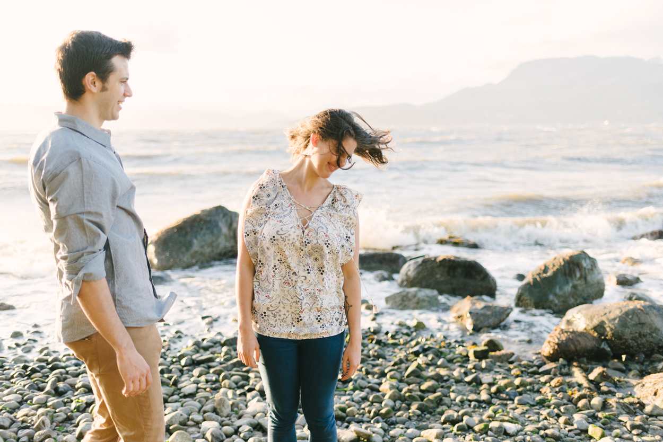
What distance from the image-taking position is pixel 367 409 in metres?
4.18

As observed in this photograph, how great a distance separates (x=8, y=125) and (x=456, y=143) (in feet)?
147

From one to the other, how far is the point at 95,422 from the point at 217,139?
37907 millimetres

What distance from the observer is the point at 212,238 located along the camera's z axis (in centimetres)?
904

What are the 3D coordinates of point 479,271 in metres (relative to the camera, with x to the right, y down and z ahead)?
(2.34, 0.79, 7.52)

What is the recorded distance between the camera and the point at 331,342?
2.59 meters

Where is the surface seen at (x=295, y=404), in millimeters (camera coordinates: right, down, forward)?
(-202, 1021, 2652)

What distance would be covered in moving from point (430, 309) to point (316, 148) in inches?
195

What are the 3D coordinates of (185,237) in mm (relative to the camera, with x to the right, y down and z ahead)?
(-2707, 311, 8852)

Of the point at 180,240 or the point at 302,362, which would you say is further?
the point at 180,240

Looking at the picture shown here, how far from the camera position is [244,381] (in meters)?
4.61

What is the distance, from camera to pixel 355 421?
4.03 m

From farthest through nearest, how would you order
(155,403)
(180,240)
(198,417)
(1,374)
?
(180,240) → (1,374) → (198,417) → (155,403)

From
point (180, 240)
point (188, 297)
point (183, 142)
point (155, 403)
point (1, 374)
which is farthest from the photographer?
point (183, 142)

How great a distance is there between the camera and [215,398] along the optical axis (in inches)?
164

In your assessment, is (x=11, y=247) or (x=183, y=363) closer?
(x=183, y=363)

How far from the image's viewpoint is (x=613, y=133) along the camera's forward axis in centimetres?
5297

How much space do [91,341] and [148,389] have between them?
1.13 ft

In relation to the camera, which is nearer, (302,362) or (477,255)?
(302,362)

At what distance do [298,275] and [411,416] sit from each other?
7.63ft

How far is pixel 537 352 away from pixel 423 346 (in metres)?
1.31

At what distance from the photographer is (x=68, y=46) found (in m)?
1.94

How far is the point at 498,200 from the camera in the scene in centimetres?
1594
